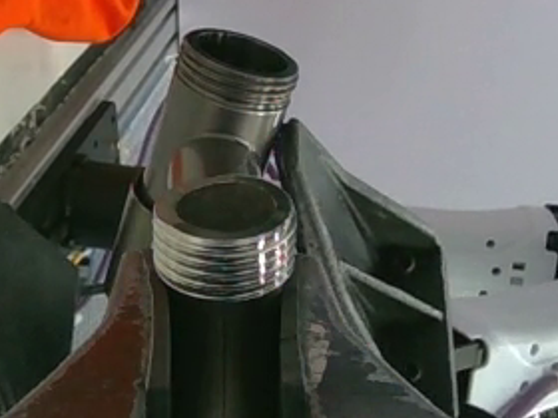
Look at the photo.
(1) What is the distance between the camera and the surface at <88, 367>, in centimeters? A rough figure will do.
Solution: 9
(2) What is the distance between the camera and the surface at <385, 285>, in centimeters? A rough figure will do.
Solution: 22
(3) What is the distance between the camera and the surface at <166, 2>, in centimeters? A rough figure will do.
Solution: 82
